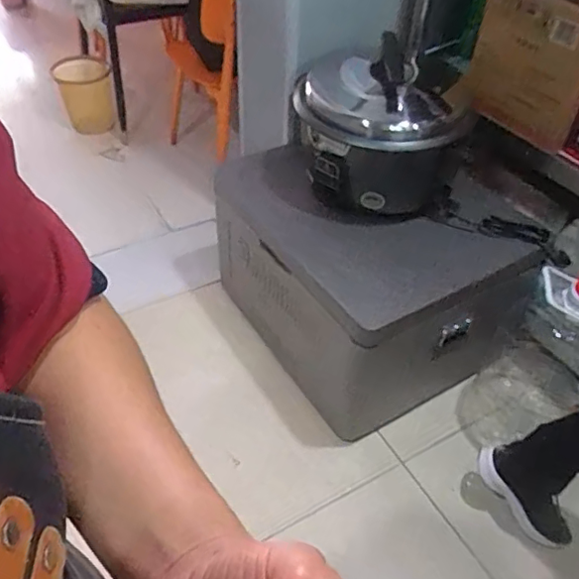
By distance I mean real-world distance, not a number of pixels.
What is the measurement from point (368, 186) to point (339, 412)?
58.3 cm

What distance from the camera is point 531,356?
59.51 inches

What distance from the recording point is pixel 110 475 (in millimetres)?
279

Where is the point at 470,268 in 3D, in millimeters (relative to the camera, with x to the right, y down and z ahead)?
(412, -48, 1324)

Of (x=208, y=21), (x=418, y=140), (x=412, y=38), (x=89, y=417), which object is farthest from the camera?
(x=208, y=21)

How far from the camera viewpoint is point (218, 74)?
1.844 meters

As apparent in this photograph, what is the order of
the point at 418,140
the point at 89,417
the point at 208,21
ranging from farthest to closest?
1. the point at 208,21
2. the point at 418,140
3. the point at 89,417

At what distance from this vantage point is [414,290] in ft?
4.349

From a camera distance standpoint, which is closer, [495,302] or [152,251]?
[495,302]

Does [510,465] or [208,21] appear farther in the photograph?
[208,21]

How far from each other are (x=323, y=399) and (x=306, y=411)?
0.187 feet

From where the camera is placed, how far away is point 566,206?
1.538 metres

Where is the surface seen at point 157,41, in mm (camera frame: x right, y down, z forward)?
(-501, -939, 2202)

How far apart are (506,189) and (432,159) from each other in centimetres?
43.3

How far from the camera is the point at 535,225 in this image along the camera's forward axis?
142.7cm

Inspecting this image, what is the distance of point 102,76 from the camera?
227.8 centimetres

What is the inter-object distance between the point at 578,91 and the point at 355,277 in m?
0.716

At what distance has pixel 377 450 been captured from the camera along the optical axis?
56.98 inches

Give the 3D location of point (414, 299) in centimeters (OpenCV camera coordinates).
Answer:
(28.7, 2.4, 133.4)

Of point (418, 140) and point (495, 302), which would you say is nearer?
point (418, 140)

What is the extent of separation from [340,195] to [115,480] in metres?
1.162

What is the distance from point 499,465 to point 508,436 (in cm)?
12.4

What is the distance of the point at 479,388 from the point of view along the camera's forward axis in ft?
5.048
